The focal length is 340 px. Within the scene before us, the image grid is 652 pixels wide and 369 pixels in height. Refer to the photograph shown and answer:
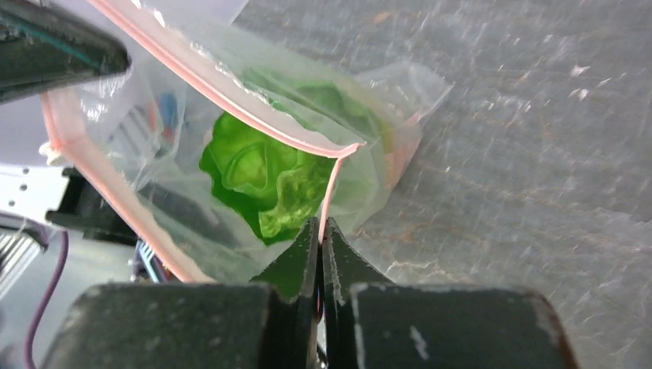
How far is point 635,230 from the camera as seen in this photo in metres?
0.246

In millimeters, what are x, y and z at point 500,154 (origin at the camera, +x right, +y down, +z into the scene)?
(160, -28, 305)

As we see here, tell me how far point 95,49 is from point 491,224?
299mm

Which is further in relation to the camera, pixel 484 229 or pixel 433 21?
pixel 433 21

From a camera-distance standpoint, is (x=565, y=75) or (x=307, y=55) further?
(x=307, y=55)

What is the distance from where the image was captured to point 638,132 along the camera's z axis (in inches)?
10.39

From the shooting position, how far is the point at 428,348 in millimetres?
30

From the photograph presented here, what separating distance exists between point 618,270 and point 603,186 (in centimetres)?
6.5

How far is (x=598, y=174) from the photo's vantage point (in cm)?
26.7

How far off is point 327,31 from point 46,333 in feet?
2.066

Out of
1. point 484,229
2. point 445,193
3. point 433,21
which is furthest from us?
point 433,21

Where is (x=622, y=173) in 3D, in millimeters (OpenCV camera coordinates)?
(231, -8, 260)

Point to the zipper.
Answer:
[222, 102]

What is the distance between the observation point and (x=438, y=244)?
11.98 inches

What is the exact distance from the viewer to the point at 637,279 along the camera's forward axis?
23.6 cm

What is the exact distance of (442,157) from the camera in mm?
329

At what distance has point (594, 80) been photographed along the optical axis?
0.954ft

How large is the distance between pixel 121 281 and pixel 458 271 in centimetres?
45.9
